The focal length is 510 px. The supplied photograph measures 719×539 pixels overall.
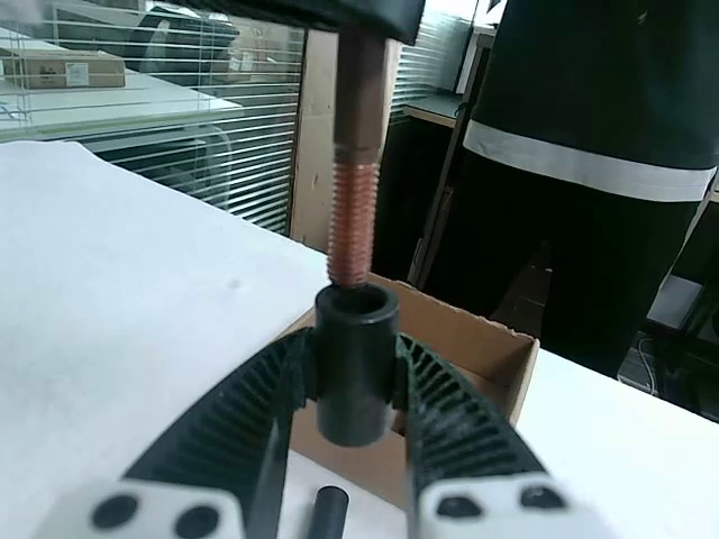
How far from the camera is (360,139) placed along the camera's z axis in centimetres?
10.7

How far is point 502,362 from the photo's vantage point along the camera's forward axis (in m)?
0.393

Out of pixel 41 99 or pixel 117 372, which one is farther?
pixel 41 99

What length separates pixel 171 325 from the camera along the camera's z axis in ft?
1.284

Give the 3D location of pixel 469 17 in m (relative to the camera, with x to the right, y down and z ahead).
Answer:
(0.333, -0.850, 1.710)

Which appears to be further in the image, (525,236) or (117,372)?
(525,236)

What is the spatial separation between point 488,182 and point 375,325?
30.72 inches

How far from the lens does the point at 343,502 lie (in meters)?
0.266

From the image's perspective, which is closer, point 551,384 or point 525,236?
point 551,384

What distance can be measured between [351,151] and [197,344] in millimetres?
307

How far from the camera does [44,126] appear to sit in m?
0.725

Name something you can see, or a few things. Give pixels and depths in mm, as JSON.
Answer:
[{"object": "black cylindrical sleeve", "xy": [356, 372], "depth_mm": 126}]

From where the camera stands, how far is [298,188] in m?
1.156

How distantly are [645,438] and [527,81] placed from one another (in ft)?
1.805

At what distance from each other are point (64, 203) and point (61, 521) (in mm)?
547

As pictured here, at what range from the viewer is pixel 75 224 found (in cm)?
49.8

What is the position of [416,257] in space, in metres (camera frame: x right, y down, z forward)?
(0.165, -0.043, 1.802)

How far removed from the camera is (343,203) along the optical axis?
11.3 cm
